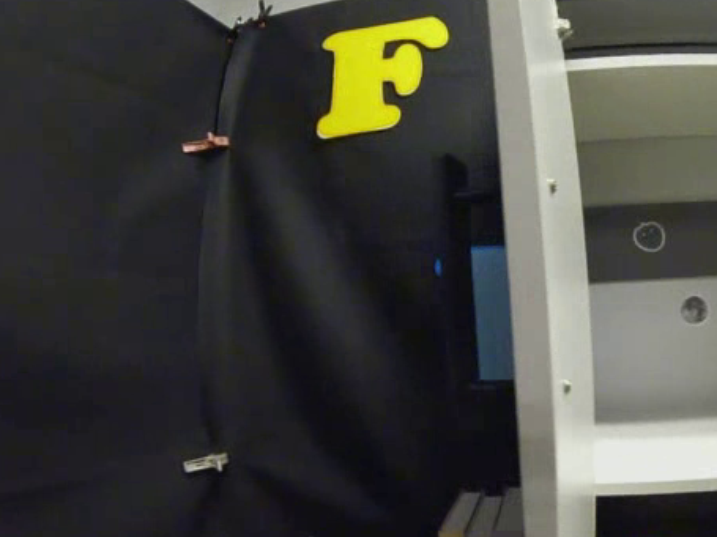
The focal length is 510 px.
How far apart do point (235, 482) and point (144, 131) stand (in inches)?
32.48

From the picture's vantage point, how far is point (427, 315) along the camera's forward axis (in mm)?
895

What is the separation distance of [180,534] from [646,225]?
3.377 feet

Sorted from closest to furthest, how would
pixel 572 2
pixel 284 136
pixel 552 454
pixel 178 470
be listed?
pixel 552 454 → pixel 572 2 → pixel 178 470 → pixel 284 136

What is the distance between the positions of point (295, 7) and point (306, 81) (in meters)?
0.295

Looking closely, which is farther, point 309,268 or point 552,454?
point 309,268

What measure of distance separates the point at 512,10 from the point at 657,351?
1.976 ft

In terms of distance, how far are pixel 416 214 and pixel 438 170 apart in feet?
0.329

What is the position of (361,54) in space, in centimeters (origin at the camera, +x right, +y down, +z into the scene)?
(-2.1, -52.2, 100.4)

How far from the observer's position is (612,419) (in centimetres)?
57.5

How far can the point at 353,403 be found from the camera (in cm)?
90.6

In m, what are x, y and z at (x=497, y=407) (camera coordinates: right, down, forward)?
(0.233, 0.272, 0.812)

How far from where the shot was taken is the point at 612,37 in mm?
628

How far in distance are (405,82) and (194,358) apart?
0.745 meters

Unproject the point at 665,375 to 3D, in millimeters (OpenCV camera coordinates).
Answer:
(425, 167, 593)

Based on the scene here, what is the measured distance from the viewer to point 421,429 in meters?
0.862

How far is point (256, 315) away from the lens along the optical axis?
3.289 feet

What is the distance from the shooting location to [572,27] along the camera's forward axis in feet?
2.025

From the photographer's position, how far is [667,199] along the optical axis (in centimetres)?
60.9

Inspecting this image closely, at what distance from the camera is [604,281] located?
2.124ft

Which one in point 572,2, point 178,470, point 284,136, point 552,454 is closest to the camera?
point 552,454

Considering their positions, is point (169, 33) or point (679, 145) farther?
point (169, 33)

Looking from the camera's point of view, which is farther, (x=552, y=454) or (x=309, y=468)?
(x=309, y=468)
